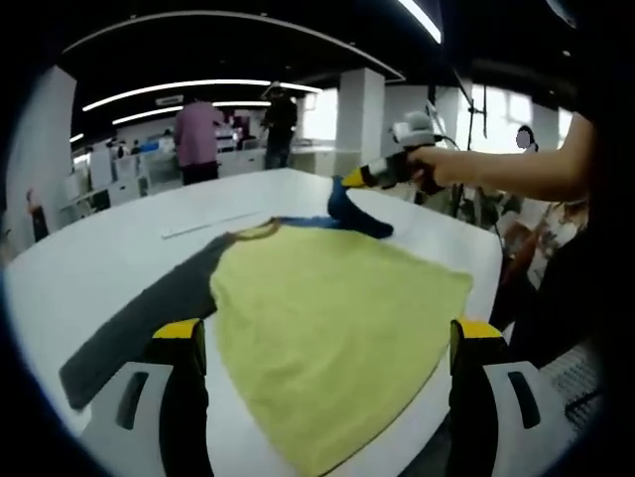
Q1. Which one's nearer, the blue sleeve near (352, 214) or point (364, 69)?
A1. Looking at the blue sleeve near (352, 214) and point (364, 69), the camera sits closer to the blue sleeve near (352, 214).

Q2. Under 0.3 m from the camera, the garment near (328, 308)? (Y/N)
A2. Y

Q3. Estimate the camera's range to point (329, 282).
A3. Seen from the camera, point (329, 282) lies at a depth of 29.9 cm.

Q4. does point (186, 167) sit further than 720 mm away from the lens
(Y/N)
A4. Y

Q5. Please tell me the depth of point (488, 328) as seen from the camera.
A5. The camera is separated from point (488, 328) by 7.7 cm.

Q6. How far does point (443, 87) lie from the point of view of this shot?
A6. The camera is separated from point (443, 87) by 344.7 cm.

